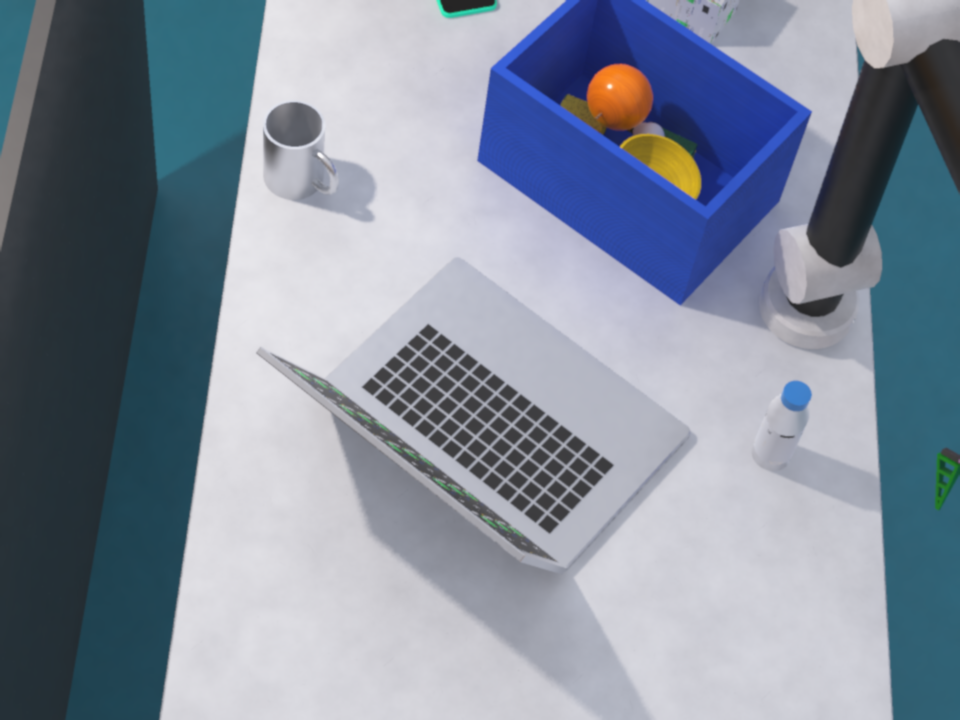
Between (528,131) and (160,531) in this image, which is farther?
(160,531)

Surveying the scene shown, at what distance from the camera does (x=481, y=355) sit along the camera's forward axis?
2.236 metres

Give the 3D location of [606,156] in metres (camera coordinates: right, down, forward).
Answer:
(0.138, -0.222, 2.212)

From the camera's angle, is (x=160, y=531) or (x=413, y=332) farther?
(x=160, y=531)

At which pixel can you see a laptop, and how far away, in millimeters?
(499, 416), 2198 millimeters

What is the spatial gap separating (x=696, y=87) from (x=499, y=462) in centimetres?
51.2

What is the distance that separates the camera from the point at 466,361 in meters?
2.229

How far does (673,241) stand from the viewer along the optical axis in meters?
2.234

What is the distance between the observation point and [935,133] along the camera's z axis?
1.930m

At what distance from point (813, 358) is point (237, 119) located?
130.4 cm

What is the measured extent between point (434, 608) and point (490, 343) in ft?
1.057

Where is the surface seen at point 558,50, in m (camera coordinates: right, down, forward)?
(0.091, -0.358, 2.353)

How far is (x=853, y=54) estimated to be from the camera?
253.0 centimetres

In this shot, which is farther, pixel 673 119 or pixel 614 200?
pixel 673 119

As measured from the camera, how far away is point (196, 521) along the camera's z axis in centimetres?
211.3

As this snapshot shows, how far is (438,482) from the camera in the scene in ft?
6.492

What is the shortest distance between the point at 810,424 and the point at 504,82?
0.507 meters

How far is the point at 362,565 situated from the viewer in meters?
2.104
